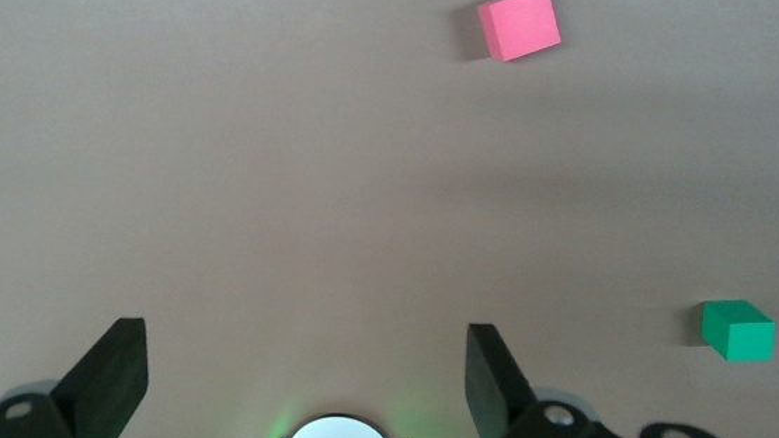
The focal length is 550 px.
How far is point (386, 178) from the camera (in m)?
0.652
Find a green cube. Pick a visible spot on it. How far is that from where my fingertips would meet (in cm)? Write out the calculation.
Where the fingertips would meet: pixel (307, 353), depth ≈ 16.4 cm
Green cube: pixel (737, 330), depth ≈ 62.4 cm
Ahead = object depth - fingertip depth = 62.4 - 16.4 = 46.0 cm
Right of the fingertips ≈ 46.9 cm
Down from the fingertips ≈ 14.9 cm
Straight-line distance = √(ahead² + right² + down²) = √(46.0² + 46.9² + 14.9²) = 67.4 cm
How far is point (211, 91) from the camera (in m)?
0.638
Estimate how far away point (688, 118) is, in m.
0.614
